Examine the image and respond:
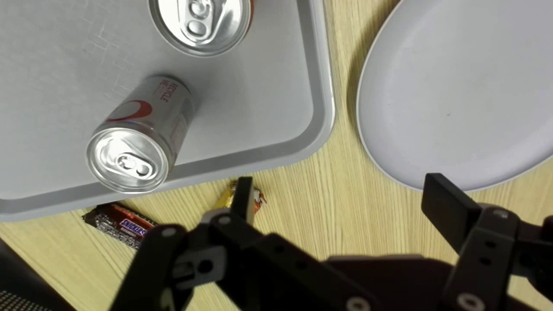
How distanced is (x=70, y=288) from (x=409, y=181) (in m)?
0.481

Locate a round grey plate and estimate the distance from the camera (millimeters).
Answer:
(458, 87), 316 millimeters

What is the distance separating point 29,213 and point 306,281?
393 millimetres

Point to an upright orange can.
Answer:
[201,26]

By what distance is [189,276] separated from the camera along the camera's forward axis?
102 mm

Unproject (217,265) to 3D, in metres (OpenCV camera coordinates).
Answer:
(-0.021, 0.038, 0.107)

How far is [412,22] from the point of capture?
27.8cm

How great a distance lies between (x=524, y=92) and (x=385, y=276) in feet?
1.117

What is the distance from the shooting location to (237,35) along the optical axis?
7.16 inches

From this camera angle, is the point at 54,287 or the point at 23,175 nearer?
the point at 23,175

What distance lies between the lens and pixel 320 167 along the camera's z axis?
0.363 m

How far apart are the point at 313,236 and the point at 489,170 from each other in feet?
0.746

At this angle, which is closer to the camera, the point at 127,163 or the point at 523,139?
the point at 127,163

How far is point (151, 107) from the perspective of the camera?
0.756ft

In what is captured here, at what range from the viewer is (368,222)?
417 mm

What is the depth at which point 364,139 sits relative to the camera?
0.330 metres

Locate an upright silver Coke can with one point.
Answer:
(142, 116)

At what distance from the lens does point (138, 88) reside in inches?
10.35

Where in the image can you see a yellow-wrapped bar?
(225, 199)

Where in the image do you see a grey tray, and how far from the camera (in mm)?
(259, 107), 314 mm

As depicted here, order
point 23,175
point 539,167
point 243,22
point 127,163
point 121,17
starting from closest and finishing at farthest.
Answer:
point 243,22
point 127,163
point 121,17
point 23,175
point 539,167

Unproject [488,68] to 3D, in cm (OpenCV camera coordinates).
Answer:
(20.4, -8.2, 30.7)
